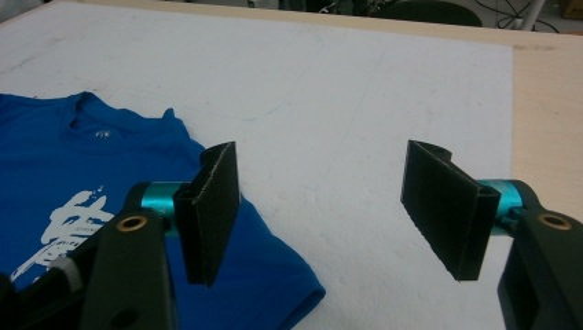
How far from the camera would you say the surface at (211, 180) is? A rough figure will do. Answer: 8 centimetres.
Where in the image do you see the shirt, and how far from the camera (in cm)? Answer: (55, 157), 27 centimetres
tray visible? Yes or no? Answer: No.
